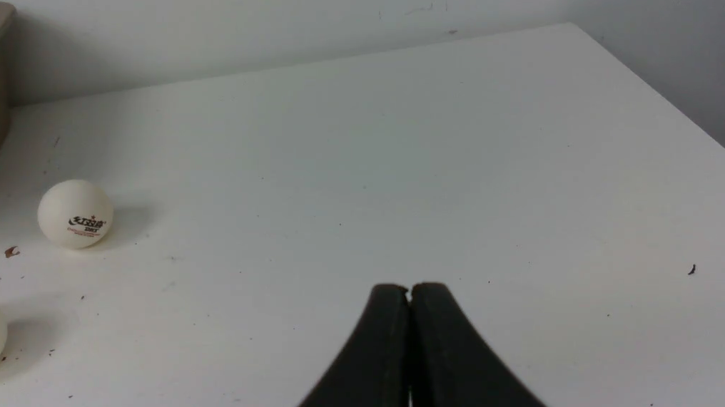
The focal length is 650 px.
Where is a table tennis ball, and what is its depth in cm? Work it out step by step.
Location: (76, 207)
Opposite edges: (49, 188), (100, 239)
Apparent size = √((100 − 49)² + (239 − 188)²) = 72 px
Physical size ≈ 4.0 cm
Distance = focal length × physical size / apparent size = 650 × 4.0 / 72 = 36.1 cm
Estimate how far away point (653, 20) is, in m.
0.648
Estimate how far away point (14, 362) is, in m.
0.324
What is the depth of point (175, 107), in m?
0.536
